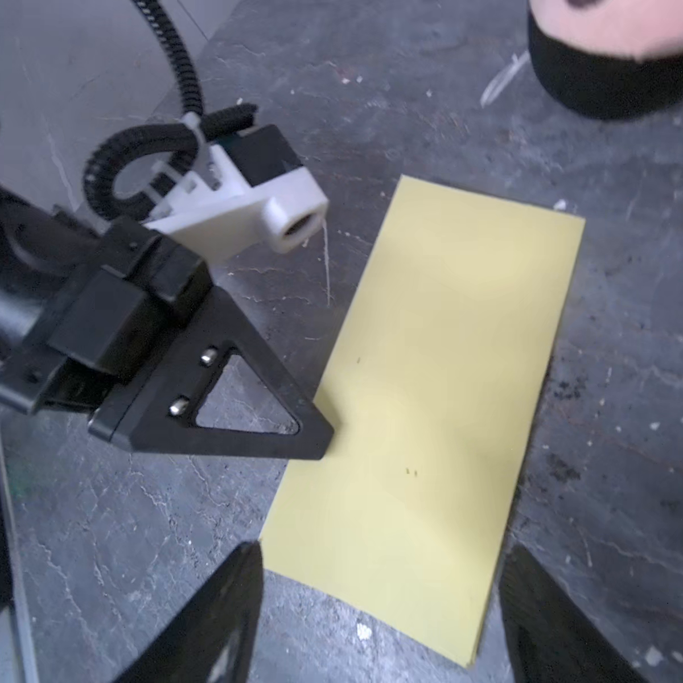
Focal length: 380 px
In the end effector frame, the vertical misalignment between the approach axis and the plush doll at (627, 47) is 117 millimetres up.
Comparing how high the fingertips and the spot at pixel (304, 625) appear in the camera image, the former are higher.
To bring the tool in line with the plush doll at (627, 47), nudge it right.
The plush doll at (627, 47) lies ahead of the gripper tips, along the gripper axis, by 120 millimetres.
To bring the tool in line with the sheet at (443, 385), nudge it right.
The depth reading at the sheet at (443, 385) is 195 millimetres.
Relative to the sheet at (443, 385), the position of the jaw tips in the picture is lower.
